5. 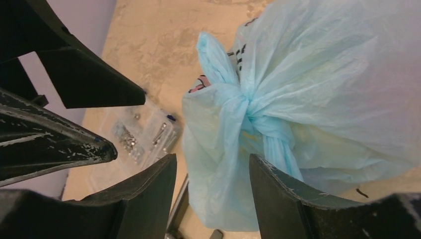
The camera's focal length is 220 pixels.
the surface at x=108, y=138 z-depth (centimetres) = 50.8
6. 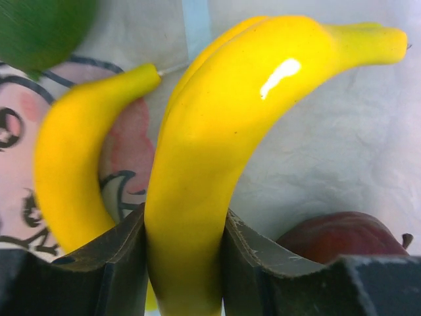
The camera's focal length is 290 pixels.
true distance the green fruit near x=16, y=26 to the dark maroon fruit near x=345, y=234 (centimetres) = 19.4
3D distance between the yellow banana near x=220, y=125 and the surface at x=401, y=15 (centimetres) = 13.6
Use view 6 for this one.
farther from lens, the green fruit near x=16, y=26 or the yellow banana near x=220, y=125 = green fruit
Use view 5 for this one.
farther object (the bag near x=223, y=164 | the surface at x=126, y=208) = bag near x=223, y=164
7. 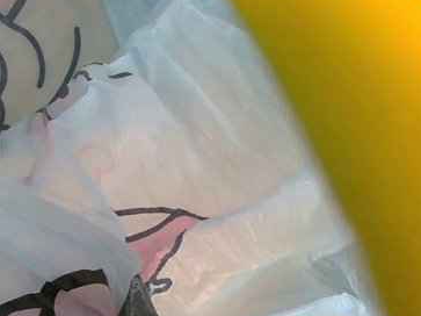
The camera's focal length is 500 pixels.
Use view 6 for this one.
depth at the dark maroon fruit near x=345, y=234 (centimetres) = 16.4
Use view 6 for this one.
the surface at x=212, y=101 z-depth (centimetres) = 8.3
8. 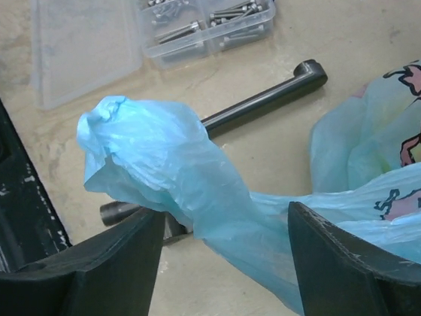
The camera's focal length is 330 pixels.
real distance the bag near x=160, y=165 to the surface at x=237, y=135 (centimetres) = 19.4
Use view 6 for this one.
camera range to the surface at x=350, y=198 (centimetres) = 19.1
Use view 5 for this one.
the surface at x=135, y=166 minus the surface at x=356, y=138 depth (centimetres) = 28.7
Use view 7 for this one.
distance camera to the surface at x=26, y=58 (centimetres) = 27.4
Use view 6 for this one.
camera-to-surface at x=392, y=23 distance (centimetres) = 15.6
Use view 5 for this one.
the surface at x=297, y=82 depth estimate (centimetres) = 16.4
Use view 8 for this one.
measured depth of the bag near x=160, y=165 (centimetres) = 12.2
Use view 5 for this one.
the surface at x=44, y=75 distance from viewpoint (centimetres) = 58.6
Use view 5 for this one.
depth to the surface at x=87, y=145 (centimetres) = 11.9
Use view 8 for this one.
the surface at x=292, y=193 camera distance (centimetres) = 28.2
